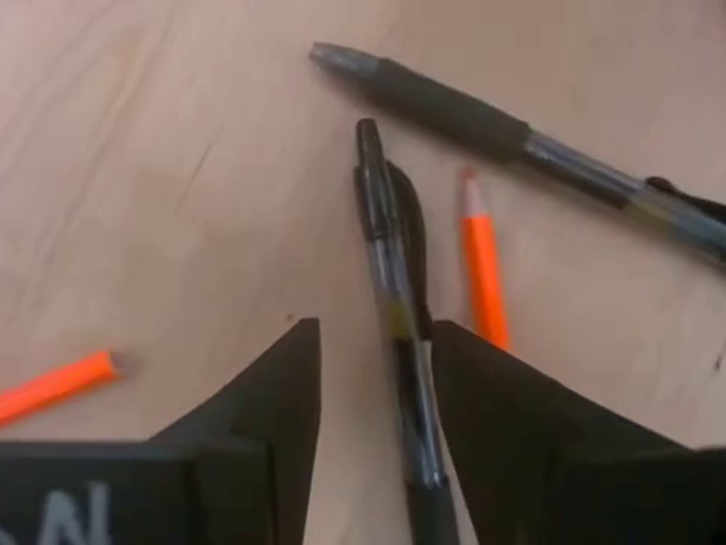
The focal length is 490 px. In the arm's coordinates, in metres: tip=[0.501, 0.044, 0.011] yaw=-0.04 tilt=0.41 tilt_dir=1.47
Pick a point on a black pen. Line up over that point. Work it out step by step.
Black pen: at (389, 273)
Going straight down, the gripper lands at: (363, 347)
Error right in the image ≈ 0.005 m
Error up in the image ≈ 0.018 m
Image right, in the arm's axes = (cos(yaw), sin(yaw)) = (cos(-0.04), sin(-0.04)) = (0.999, -0.040)
Image up, in the arm's axes = (-sin(yaw), cos(yaw)) = (0.040, 0.999)
Move = error right × image right + error up × image up = 0.005 × (0.999, -0.040) + 0.018 × (0.040, 0.999) = (0.006, 0.018) m
Goal = tip + move = (0.501, 0.044) + (0.006, 0.018) = (0.507, 0.062) m
Length of the move = √(0.006² + 0.018²) = 0.019 m
Lined up before moving (within 0.02 m)? 0.019 < 0.02, so yes
